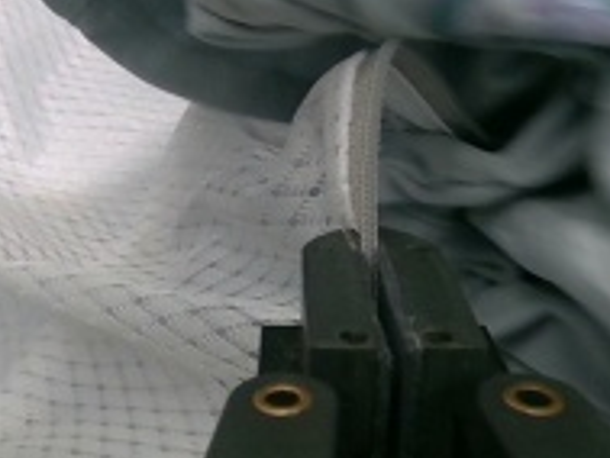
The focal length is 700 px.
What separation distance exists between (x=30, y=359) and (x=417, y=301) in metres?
0.137

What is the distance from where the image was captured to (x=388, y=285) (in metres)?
0.091

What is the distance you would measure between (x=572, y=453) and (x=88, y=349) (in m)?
0.147

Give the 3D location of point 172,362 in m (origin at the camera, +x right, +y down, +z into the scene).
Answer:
(-0.031, 0.032, 0.165)

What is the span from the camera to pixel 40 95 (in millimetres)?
253

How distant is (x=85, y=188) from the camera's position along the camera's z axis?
0.224 meters

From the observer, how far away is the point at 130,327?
170mm

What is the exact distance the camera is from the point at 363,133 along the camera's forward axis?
11.6 centimetres

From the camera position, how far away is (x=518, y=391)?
7.0 centimetres

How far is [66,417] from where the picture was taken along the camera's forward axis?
17.3 cm

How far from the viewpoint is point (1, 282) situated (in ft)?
0.653

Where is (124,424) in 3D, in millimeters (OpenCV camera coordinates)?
(-43, 47, 166)

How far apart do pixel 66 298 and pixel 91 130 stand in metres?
0.077

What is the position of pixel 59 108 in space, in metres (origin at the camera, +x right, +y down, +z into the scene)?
(-0.088, -0.043, 0.249)

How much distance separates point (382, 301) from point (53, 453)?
0.363ft

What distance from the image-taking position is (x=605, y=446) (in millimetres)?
62

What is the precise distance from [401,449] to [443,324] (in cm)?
1.5
